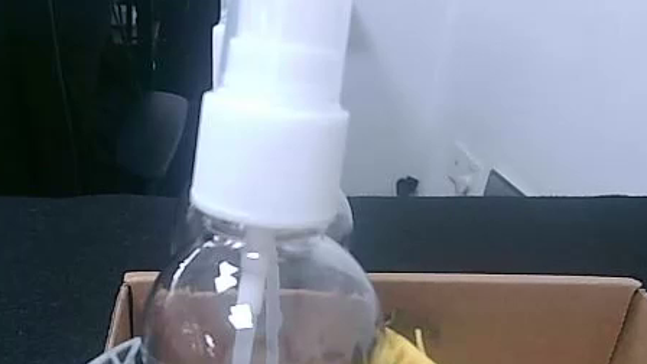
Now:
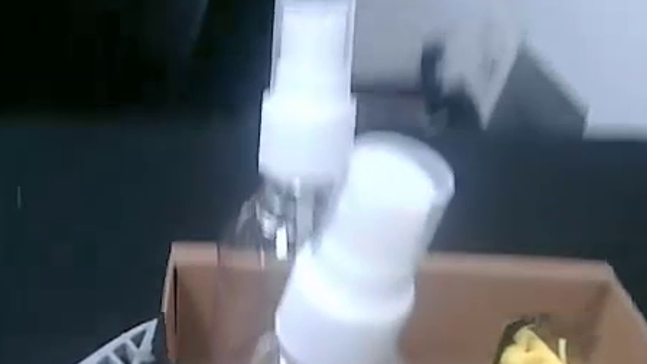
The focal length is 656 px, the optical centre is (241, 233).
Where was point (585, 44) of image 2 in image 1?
[553, 166]
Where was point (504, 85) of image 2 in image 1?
hidden
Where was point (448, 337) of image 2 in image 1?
out of view
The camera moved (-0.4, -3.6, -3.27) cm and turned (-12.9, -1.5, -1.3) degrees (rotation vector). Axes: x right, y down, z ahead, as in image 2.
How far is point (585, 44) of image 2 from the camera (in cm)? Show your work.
Same point in image 1: (553, 166)
Lens distortion: small
With the camera's turn undone = (553, 166) rotated by (12.9, 1.5, 1.3) degrees = (594, 17)
Parallax in y = 17 - 44 = -27 px
Pixels from centre = 17 - 233 = -216 px
Depth = (focal length * move down - pixels from centre * move ahead) / parallax = (656 * (-3.6) - (-216) * (-3.27)) / (-27) = (-2361.6 - 706.32) / (-27) = -3067.92 / (-27) = 113.6 cm
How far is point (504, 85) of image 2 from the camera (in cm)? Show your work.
Same point in image 1: hidden, so can't triangulate
Estimated depth ≈ 139.1 cm
